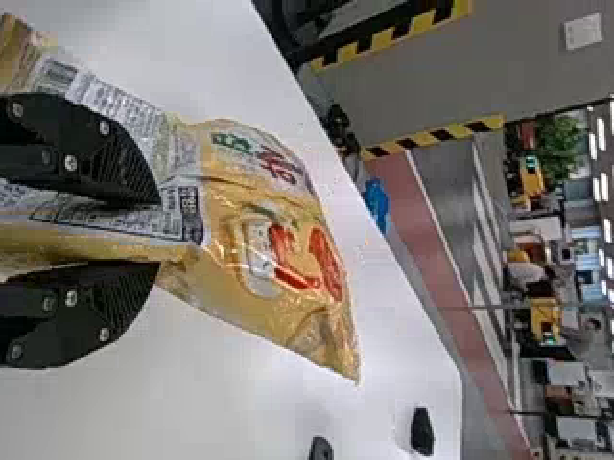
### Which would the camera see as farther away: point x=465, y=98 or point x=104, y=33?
The more distant is point x=465, y=98.

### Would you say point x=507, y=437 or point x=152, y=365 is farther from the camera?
That would be point x=507, y=437.

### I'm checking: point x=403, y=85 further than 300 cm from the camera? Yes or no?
no

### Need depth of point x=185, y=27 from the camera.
About 37 cm.

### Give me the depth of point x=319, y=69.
Maybe 219 cm.

